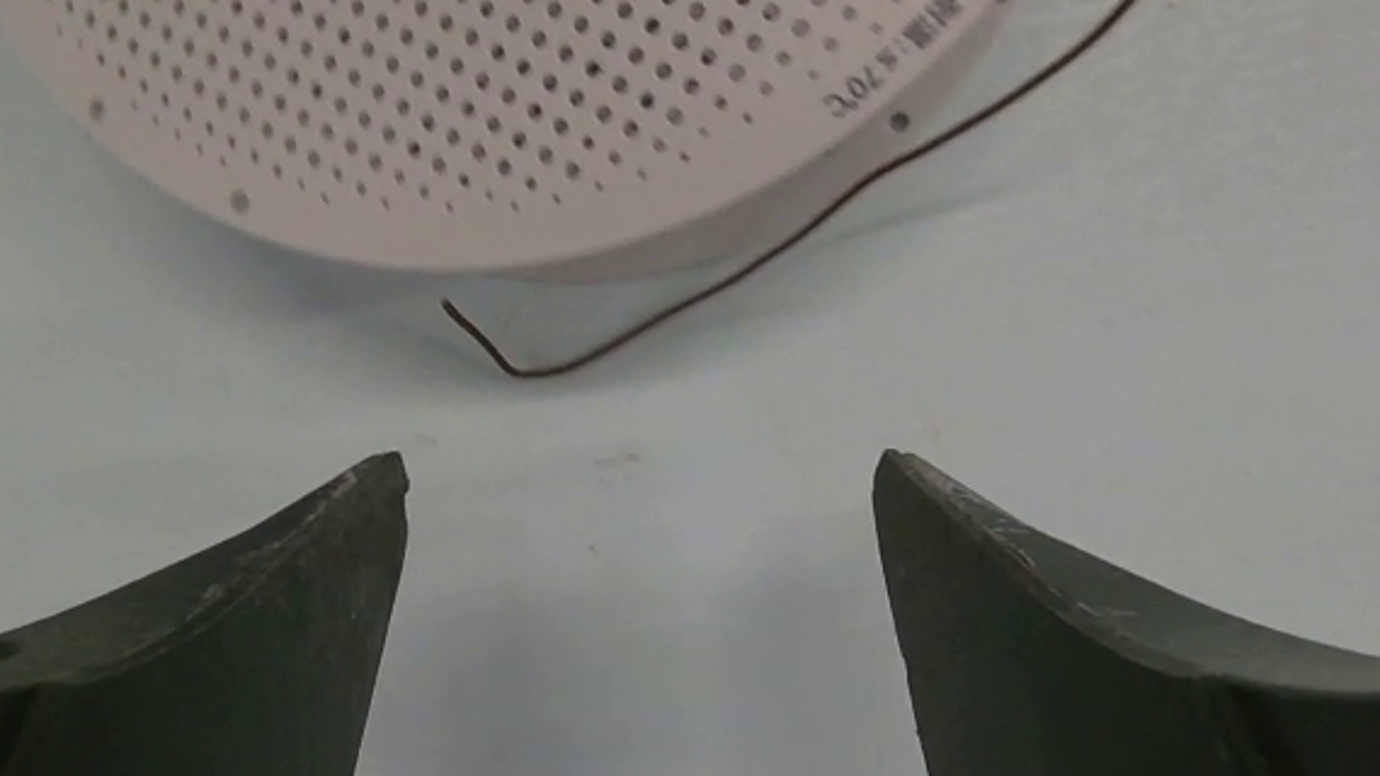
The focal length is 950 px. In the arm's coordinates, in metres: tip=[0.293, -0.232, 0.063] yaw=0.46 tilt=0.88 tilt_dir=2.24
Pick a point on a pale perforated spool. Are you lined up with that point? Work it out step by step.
Pale perforated spool: at (483, 23)
Going straight down, the gripper lands at: (697, 430)
Gap right in the picture ≈ -0.019 m
Gap up in the picture ≈ 0.066 m
Picture right, in the arm's axes = (cos(yaw), sin(yaw)) = (cos(0.46), sin(0.46)) = (0.896, 0.444)
Picture up, in the arm's axes = (-sin(yaw), cos(yaw)) = (-0.444, 0.896)
Move = gap right * picture right + gap up * picture up = -0.019 * (0.896, 0.444) + 0.066 * (-0.444, 0.896) = (-0.046, 0.051) m
New position = tip + move = (0.293, -0.232) + (-0.046, 0.051) = (0.247, -0.181) m
Distance to move = sqrt((-0.046)^2 + 0.051^2) = 0.069 m
Lined up (within 0.02 m)? 0.069 >= 0.02, so no
